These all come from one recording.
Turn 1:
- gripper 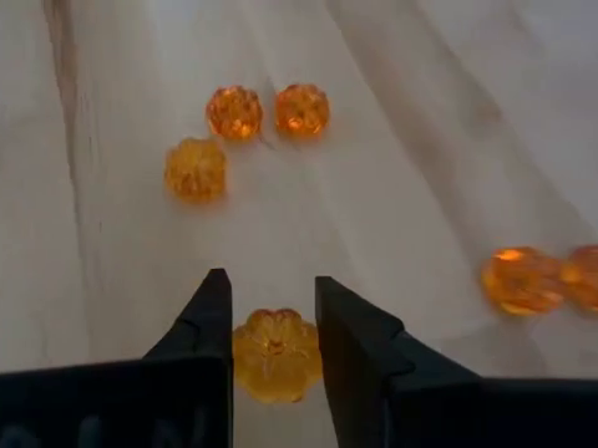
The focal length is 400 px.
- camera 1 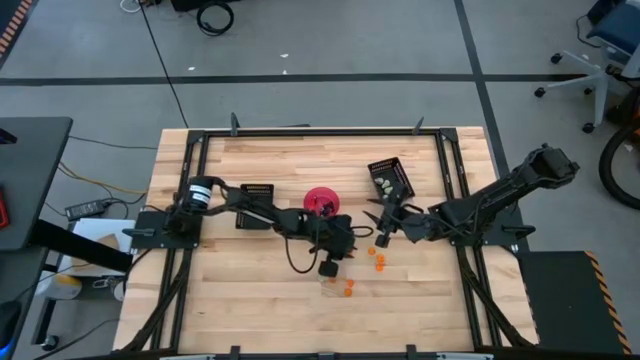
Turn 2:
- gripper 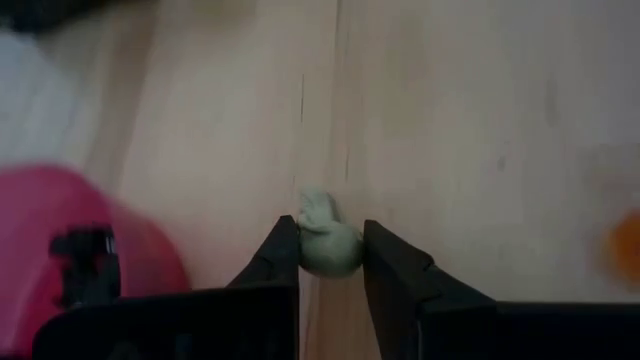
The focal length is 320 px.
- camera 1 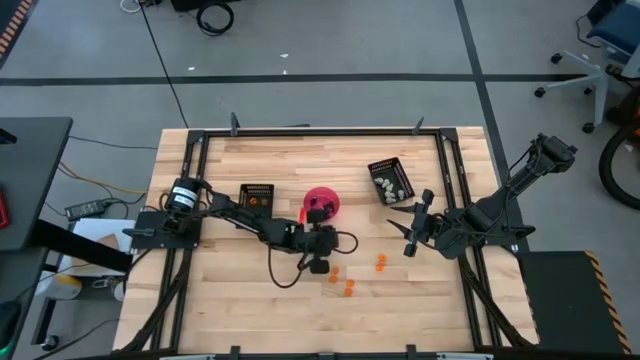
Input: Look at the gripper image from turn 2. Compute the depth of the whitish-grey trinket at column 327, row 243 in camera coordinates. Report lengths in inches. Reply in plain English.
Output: Close to 4.0 inches.
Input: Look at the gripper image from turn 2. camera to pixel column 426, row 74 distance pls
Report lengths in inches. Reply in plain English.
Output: Somewhere near 5.6 inches.
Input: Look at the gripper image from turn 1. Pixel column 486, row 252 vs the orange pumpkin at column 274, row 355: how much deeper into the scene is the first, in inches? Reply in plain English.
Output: 2.1 inches more distance.
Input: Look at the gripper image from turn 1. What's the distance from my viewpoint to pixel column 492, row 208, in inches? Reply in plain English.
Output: 6.3 inches from the camera.
